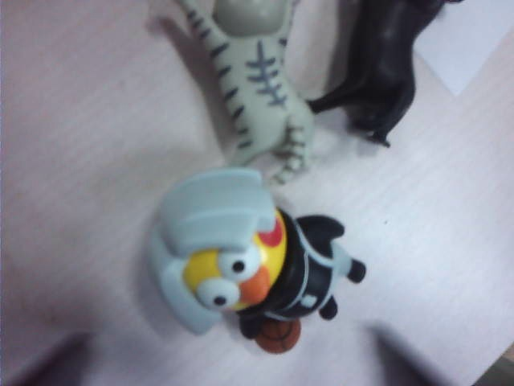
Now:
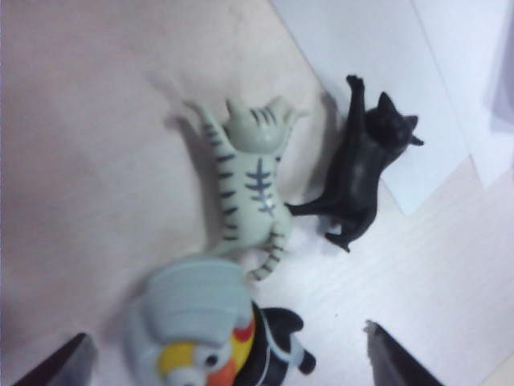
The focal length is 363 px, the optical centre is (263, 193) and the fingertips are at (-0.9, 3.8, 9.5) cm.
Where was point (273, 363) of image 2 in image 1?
[314, 269]
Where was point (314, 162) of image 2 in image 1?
[331, 48]
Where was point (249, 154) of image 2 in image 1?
[245, 39]
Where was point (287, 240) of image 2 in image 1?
[312, 140]
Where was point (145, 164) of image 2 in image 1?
[136, 79]
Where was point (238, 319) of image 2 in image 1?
[260, 220]
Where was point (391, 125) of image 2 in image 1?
out of view
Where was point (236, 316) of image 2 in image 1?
[257, 217]
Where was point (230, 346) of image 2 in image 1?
[258, 251]
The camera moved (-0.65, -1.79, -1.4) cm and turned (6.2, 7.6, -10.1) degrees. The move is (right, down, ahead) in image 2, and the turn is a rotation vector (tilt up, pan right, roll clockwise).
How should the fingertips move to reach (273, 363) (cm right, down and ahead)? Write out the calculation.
In image 1: (314, 269)
Lens distortion: small
Corrected for the turn = (314, 269) rotated by (-6.2, -7.6, 10.1) degrees = (249, 314)
Shift in y = 314 − 363 = -49 px
Pixels from centre = 314 − 193 = 121 px
Depth = (focal length × move down − pixels from centre × move ahead) ÷ shift = (363 × (-1.79) − 121 × (-1.4)) ÷ (-49) = (-649.77 − (-169.4)) ÷ (-49) = -480.37 ÷ (-49) = 9.8 cm
Right of the camera = (x − centre x) × depth ÷ focal length = (273 − 263) × 9.8 ÷ 363 = 0.3 cm
Down from the camera = (y − centre y) × depth ÷ focal length = (363 − 193) × 9.8 ÷ 363 = 4.6 cm
Offset = (right, down, depth) − fingertips = (0.3, 4.6, 9.8) − (-0.9, 3.8, 9.5) = (1.2, 0.8, 0.3) cm
Between the fingers? yes
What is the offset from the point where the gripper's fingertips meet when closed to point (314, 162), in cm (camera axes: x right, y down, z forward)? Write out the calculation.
In image 1: (331, 48)
Lens distortion: small
Corrected for the turn = (331, 48) rotated by (-6.2, -7.6, 10.1) degrees = (300, 103)
Shift in y = 103 − 162 = -59 px
Pixels from centre = 103 − 193 = -90 px
Depth = (focal length × move down − pixels from centre × move ahead) ÷ shift = (363 × (-1.79) − (-90) × (-1.4)) ÷ (-59) = (-649.77 − 126) ÷ (-59) = -775.77 ÷ (-59) = 13.1 cm
Right of the camera = (x − centre x) × depth ÷ focal length = (314 − 263) × 13.1 ÷ 363 = 1.8 cm
Down from the camera = (y − centre y) × depth ÷ focal length = (162 − 193) × 13.1 ÷ 363 = -1.1 cm
Offset = (right, down, depth) − fingertips = (1.8, -1.1, 13.1) − (-0.9, 3.8, 9.5) = (2.7, -4.9, 3.6) cm
Between the fingers? no
